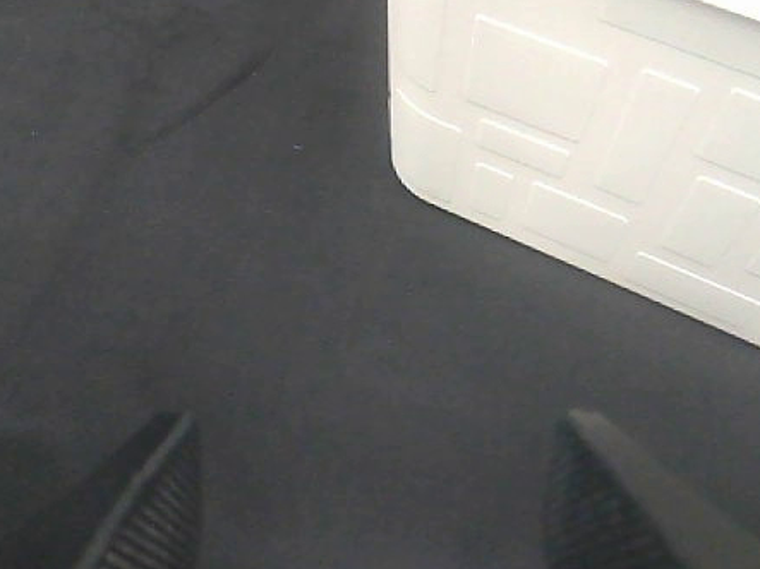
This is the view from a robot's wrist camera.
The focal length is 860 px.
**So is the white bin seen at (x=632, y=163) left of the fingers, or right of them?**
Right, judging by the image.

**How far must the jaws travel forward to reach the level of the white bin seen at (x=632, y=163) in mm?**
190 millimetres forward.

